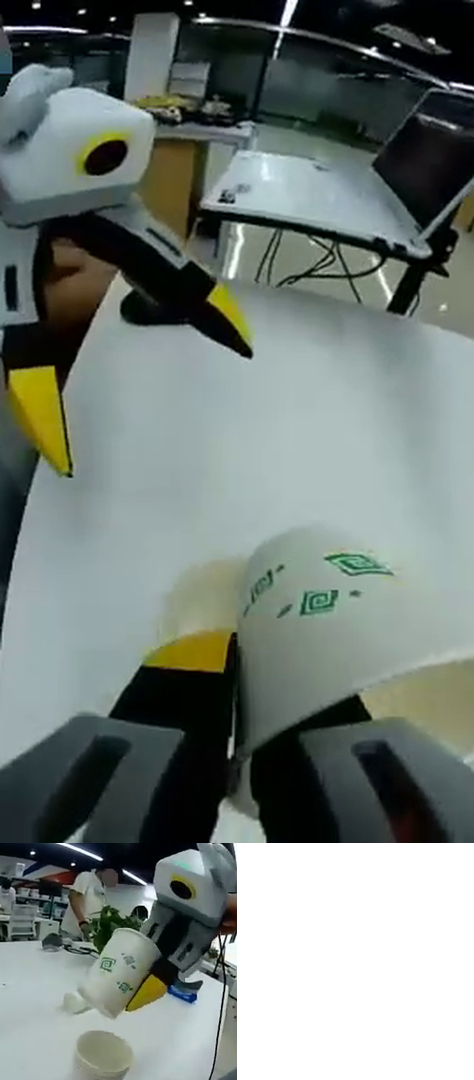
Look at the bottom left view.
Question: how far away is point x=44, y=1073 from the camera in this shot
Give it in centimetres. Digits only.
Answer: 25.3

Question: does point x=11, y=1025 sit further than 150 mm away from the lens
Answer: Yep.

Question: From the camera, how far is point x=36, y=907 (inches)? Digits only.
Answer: 115.5

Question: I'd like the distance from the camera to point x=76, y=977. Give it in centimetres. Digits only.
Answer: 71.9

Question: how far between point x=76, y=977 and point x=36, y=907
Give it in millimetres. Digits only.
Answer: 2706

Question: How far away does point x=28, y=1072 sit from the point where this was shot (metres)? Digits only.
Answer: 0.241

